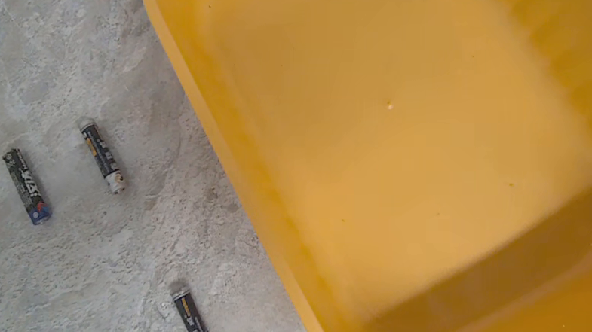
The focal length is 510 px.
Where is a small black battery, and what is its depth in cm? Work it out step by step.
Pixel: (23, 178)
Edge pixels: (8, 151), (44, 221)
Apparent size = √((44 - 8)² + (221 - 151)²) = 79 px
Actual size ≈ 4.2 cm
Depth = focal length × actual size / apparent size = 510 × 4.2 / 79 = 27.1 cm
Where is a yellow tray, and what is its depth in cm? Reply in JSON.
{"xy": [491, 171], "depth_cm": 24.4}
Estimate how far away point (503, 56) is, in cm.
25.0
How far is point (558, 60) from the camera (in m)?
0.239
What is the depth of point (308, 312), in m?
0.192
